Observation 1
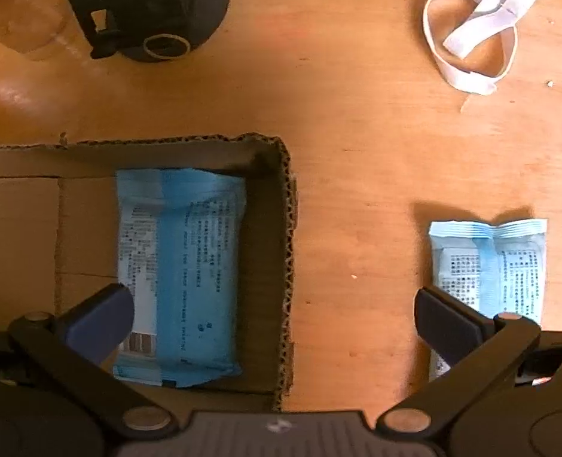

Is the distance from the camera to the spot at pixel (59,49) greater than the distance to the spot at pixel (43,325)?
Yep.
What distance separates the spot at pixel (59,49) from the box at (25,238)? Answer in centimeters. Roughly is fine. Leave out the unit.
14
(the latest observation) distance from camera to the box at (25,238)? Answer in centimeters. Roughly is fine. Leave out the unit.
27
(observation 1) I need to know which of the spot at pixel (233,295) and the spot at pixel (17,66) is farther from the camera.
spot at pixel (17,66)
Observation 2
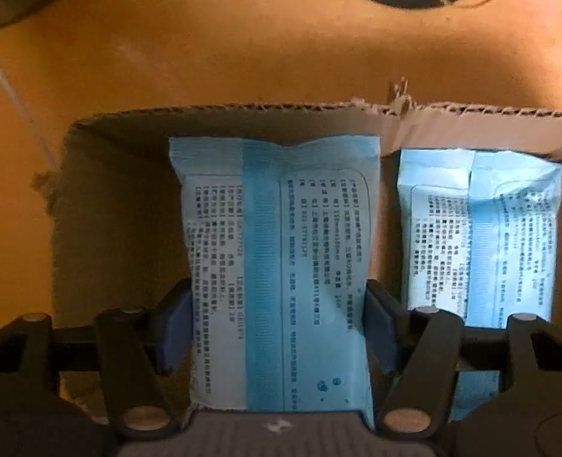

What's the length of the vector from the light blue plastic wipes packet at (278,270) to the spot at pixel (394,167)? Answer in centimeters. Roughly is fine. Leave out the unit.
9
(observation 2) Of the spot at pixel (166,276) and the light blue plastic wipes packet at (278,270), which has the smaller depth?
light blue plastic wipes packet at (278,270)
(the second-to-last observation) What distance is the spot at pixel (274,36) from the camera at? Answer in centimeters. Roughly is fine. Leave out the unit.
26
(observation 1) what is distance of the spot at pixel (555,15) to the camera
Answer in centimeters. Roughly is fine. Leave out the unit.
24
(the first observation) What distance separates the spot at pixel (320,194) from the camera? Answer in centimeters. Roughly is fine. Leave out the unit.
26
